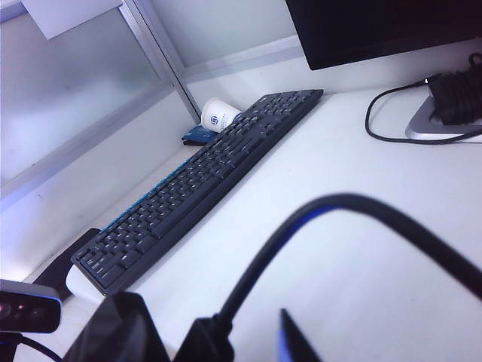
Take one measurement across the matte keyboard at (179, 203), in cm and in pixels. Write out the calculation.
Physical size ≈ 43.8 cm
Endpoints: (89, 279), (316, 90)
Size in pixels = sqrt((316 - 89)^2 + (279 - 90)^2) = 295 px
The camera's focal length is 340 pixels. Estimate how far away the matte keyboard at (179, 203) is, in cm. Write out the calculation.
Distance from the camera = focal length * physical size / size in pixels = 340 * 43.8 / 295 = 50.5 cm
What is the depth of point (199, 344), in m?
0.080
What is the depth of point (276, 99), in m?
0.618
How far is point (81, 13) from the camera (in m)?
0.696
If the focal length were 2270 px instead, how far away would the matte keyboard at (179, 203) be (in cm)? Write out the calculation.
Distance from the camera = focal length * physical size / size in pixels = 2270 * 43.8 / 295 = 337.0 cm
